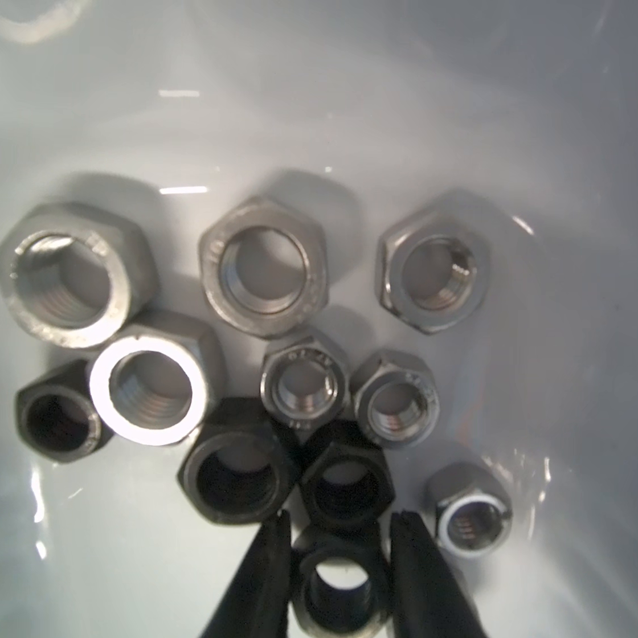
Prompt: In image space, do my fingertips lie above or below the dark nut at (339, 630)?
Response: above

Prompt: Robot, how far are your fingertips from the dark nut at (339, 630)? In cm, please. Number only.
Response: 1.7

